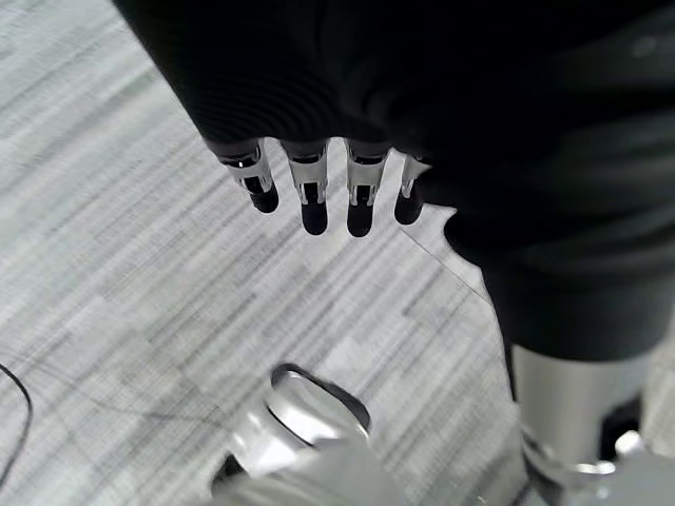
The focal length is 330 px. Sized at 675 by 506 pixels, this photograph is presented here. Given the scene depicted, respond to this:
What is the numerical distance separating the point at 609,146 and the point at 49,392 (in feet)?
2.258

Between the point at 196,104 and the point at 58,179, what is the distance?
0.655m

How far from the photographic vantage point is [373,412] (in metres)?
0.510

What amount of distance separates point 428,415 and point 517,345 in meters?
0.500

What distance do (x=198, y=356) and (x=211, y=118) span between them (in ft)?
1.621

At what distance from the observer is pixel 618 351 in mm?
61

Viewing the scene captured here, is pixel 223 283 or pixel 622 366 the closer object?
pixel 622 366

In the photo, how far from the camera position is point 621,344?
0.060m

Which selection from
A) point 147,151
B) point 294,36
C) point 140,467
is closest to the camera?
point 294,36

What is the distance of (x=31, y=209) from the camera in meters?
0.539

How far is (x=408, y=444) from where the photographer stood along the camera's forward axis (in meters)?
0.507

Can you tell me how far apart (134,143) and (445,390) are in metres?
0.664

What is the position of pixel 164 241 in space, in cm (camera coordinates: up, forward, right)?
(5.0, 54.3, -29.8)

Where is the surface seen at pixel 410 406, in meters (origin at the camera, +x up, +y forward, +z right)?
(-0.210, 0.516, 0.102)

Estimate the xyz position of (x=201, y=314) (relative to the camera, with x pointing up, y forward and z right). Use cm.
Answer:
(-6.8, 52.5, -22.7)

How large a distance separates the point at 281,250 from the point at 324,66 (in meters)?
0.492

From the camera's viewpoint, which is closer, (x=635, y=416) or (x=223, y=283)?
(x=635, y=416)

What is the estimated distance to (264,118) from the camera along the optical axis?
0.274 feet

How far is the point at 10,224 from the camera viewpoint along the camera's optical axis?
0.533m

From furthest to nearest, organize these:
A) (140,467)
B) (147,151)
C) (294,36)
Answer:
(147,151) → (140,467) → (294,36)

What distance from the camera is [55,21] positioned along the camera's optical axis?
597 mm

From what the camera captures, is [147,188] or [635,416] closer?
[635,416]

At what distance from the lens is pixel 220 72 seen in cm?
7.0
